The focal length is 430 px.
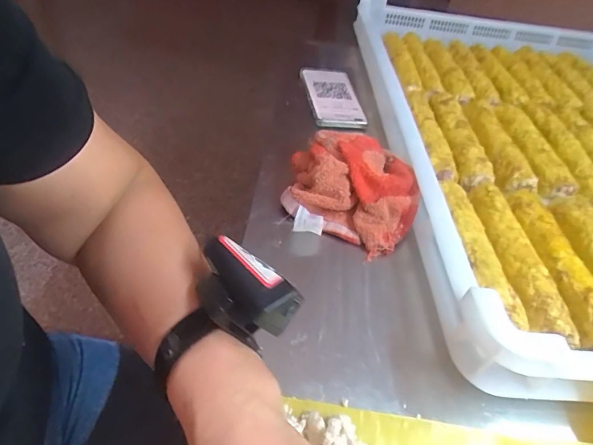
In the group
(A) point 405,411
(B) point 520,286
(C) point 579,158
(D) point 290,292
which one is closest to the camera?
(D) point 290,292

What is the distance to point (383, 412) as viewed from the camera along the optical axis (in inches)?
12.62

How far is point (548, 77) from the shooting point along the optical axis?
693 millimetres

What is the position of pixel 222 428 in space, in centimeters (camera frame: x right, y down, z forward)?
(-3.7, 10.4, 21.7)

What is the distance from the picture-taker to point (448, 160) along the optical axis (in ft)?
1.679

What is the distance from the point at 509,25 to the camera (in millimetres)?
830

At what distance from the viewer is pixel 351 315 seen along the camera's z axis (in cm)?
37.8

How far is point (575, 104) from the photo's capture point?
64.9 cm

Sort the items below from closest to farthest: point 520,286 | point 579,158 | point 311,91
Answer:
point 520,286
point 579,158
point 311,91

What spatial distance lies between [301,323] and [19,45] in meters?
0.275

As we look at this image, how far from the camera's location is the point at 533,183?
1.603ft

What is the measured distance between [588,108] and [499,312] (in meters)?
0.525

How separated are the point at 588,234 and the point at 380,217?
0.690 ft

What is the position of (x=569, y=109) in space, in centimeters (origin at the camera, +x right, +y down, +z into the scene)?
(40.7, -16.8, 64.0)

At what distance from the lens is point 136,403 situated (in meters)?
0.433

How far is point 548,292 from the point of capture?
0.371 m

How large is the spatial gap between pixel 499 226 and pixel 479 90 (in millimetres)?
317

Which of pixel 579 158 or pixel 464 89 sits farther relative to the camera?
pixel 464 89

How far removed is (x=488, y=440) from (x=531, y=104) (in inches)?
20.20

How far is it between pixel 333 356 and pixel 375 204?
0.170m

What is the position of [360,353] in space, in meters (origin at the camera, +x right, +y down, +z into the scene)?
(0.052, 0.107, 0.349)

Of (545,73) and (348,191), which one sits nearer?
(348,191)
